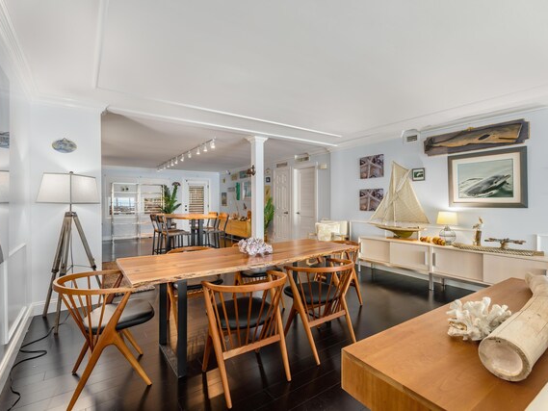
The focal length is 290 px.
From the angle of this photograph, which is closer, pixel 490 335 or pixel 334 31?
pixel 490 335

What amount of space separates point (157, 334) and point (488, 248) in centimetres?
381

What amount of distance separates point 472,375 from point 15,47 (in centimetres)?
327

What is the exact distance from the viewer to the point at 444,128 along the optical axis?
4112mm

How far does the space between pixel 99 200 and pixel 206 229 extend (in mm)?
3120

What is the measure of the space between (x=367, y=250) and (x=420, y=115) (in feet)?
7.24

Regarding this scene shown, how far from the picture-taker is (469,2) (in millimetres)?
1712

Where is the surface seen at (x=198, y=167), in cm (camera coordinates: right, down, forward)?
(-244, -122, 931)

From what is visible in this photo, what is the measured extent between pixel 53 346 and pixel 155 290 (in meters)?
1.45

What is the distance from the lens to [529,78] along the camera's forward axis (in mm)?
2704

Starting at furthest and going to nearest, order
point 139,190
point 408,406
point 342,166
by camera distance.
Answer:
point 139,190 → point 342,166 → point 408,406

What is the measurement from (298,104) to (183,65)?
1.43 meters

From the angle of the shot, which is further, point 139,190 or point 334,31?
point 139,190

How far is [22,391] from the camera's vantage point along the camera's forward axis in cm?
188

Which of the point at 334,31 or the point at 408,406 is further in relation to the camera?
the point at 334,31

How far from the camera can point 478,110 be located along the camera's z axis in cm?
352

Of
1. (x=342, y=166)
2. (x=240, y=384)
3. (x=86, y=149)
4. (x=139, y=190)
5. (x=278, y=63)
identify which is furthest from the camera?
(x=139, y=190)

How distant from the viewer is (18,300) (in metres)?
2.56

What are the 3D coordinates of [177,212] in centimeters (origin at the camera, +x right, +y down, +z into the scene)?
(-342, 24, 1021)

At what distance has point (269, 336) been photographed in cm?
202

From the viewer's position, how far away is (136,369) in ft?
6.13

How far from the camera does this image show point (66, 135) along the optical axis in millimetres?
3219

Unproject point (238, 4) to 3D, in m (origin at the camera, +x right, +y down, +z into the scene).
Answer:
(-0.22, -1.23, 1.74)
